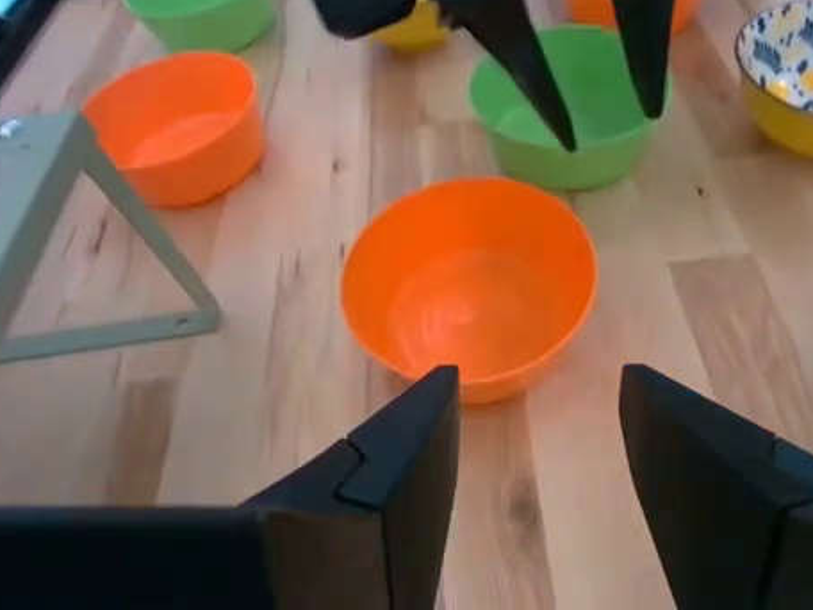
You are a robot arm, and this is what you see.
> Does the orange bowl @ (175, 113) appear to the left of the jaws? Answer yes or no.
yes
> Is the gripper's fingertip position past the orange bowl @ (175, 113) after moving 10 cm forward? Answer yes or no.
no
